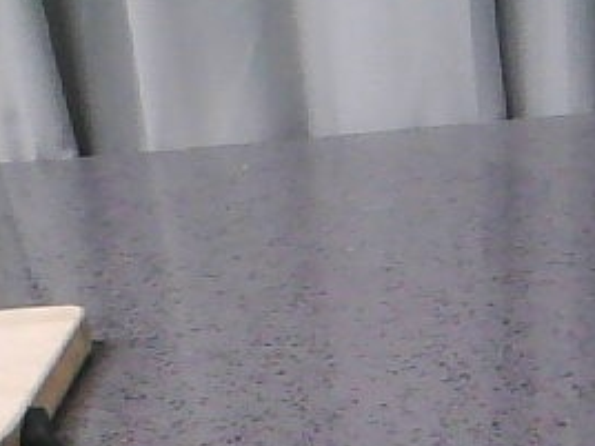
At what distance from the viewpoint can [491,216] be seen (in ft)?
1.789

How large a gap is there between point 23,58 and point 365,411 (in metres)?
0.463

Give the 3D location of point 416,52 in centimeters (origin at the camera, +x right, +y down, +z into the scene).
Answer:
(7.9, -11.4, 72.5)

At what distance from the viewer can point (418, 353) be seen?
1.313ft

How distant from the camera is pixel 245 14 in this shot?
2.392 feet

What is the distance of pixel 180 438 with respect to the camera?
35.9 centimetres

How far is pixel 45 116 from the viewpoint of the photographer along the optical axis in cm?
75.3

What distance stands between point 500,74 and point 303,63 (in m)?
0.134

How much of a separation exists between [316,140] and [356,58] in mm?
61

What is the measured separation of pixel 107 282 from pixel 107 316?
4.3cm

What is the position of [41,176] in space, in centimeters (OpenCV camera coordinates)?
(-16.9, -3.1, 72.1)

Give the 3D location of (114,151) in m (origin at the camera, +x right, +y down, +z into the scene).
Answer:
(-0.129, -0.050, 0.773)

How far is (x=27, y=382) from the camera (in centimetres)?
37.0

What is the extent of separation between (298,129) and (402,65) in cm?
8.6

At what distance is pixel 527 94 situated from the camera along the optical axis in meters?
0.739

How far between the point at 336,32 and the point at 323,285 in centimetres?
29.4

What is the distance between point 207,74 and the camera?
29.08 inches

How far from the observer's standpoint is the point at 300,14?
73.2 centimetres
